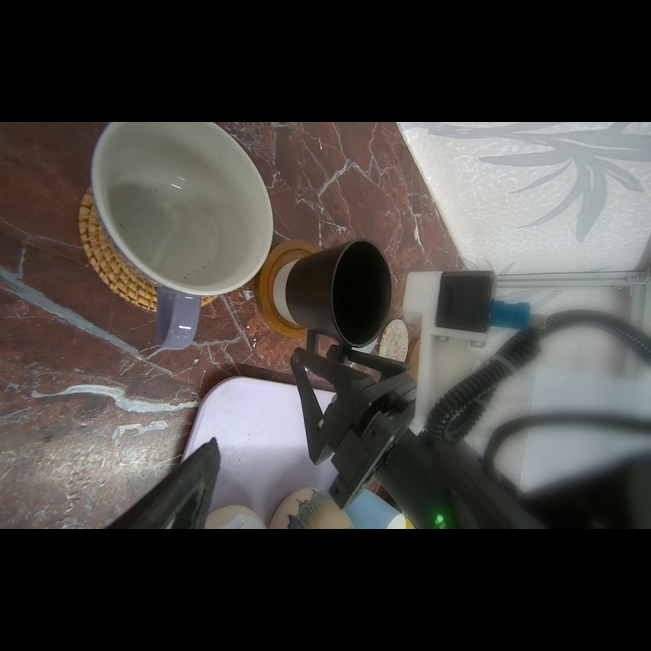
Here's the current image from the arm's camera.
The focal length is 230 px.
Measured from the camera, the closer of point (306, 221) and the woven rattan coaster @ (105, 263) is the woven rattan coaster @ (105, 263).
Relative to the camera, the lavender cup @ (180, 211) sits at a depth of 18.7 centimeters.
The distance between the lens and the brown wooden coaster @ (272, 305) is 25.3 centimeters.
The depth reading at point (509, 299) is 77.3 centimeters.
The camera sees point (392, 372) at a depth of 19.5 centimeters.
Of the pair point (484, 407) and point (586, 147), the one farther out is point (586, 147).
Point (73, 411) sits 16.4 centimeters from the camera.
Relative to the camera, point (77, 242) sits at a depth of 15.7 centimeters.
